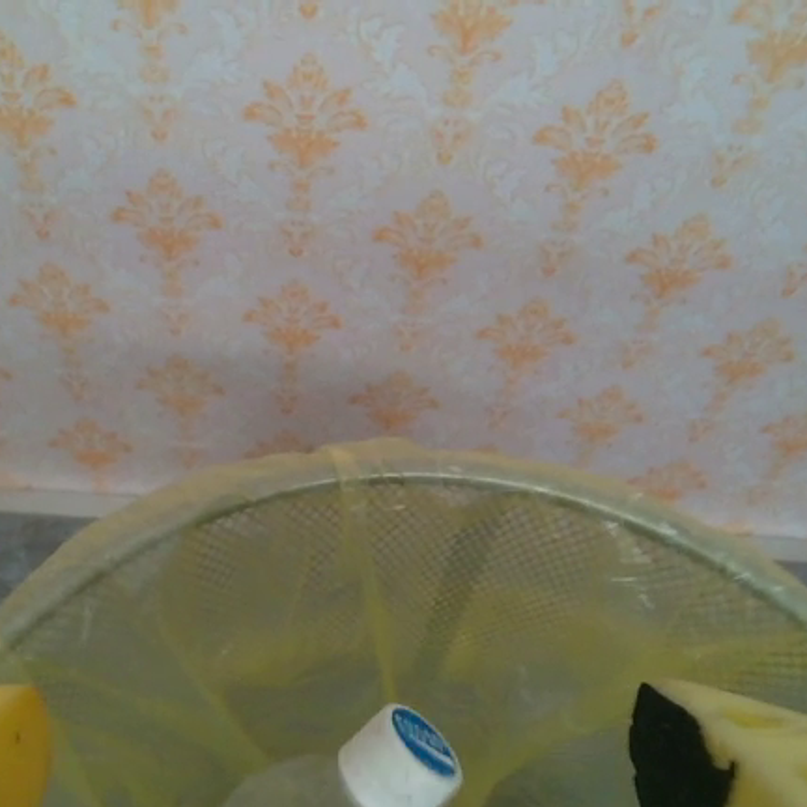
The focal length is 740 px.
> I need the distance between the fingertips and the bin at pixel <350, 467>. A rough figure will do.
119 mm
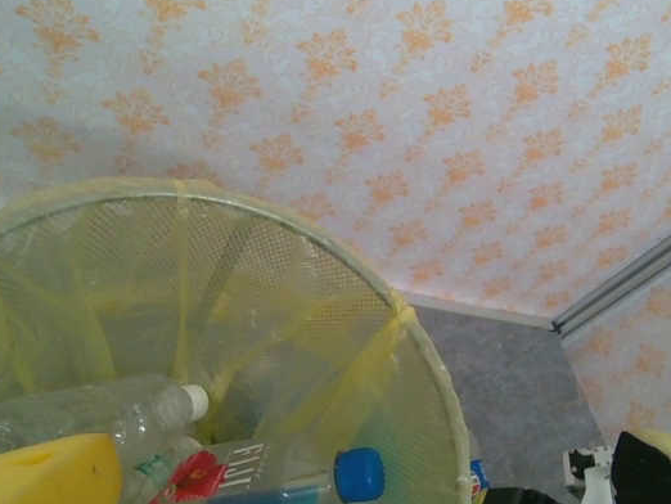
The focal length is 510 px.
> I need the distance between the fingertips and the bin at pixel <336, 270>. A rough figure will do.
226 mm
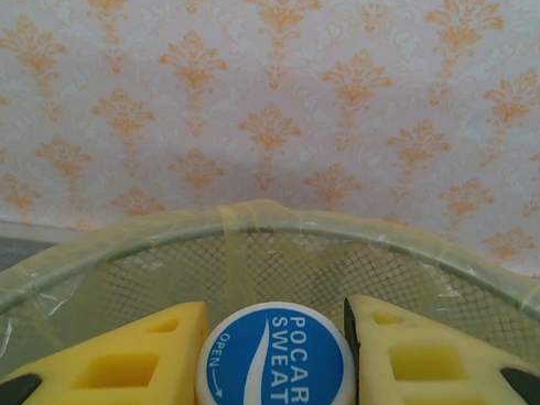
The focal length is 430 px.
> I need the distance between the fingertips and the cap at pixel <276, 369>. A rough figure will do.
21 mm
